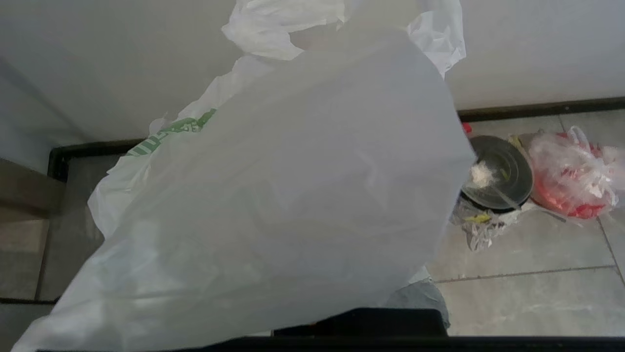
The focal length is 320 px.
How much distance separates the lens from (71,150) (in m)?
0.73

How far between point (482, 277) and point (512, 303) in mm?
78

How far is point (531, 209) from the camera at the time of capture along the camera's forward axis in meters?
0.69

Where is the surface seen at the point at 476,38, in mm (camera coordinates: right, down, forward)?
(266, -225, 518)

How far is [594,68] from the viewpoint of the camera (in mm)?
632

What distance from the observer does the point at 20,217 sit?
0.68 metres

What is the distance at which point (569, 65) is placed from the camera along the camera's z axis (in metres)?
0.61

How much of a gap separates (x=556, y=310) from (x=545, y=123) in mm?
426

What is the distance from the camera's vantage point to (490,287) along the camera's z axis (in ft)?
2.22

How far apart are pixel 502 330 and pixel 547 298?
13.4cm

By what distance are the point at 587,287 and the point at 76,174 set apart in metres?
1.18

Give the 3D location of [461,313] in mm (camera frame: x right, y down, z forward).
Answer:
(309, 291, 660)

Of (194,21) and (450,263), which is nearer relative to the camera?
(194,21)

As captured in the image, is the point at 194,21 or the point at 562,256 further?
the point at 562,256

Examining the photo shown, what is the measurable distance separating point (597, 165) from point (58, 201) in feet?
3.80

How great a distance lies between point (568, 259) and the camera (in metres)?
0.68

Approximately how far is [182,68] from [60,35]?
0.520 feet

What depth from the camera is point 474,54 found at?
55.2cm

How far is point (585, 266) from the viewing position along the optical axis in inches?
26.90

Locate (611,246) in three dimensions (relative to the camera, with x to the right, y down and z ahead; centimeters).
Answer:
(66.3, 15.8, 70.1)

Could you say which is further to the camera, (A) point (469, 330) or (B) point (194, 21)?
(A) point (469, 330)
